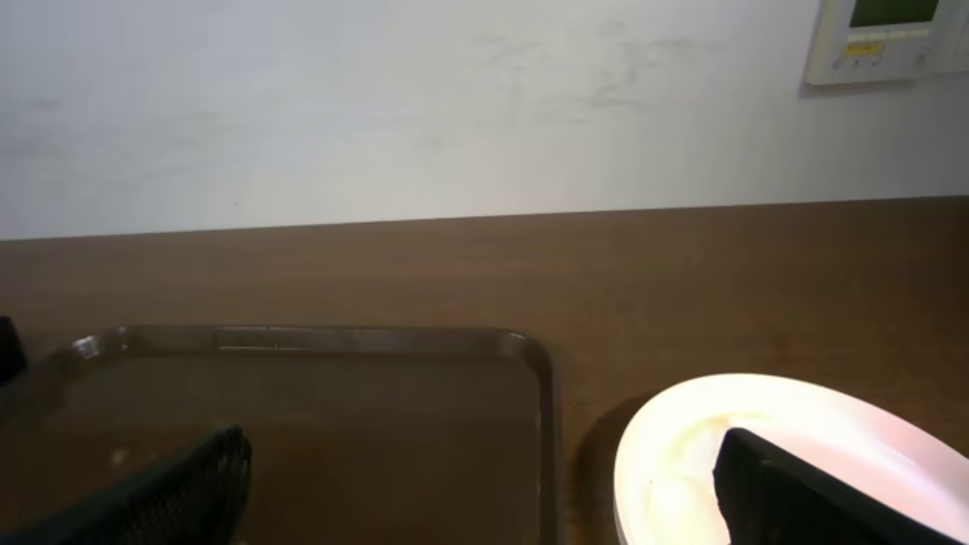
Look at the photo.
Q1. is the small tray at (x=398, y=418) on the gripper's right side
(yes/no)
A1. no

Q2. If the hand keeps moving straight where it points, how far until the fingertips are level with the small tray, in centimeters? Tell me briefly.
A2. 19.8 cm ahead.

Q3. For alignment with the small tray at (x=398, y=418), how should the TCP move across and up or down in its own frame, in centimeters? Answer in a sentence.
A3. Shift 5.8 cm left and 16.6 cm down.

